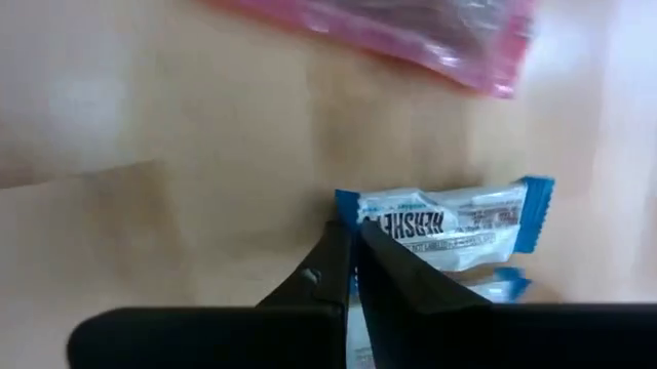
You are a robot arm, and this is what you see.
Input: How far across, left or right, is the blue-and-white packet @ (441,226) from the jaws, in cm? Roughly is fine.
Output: 3 cm to the right
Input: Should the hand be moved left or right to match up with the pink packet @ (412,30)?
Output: right
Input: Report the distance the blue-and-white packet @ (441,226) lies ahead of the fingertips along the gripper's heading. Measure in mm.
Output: 10 mm
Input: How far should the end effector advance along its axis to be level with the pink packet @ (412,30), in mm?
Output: 21 mm
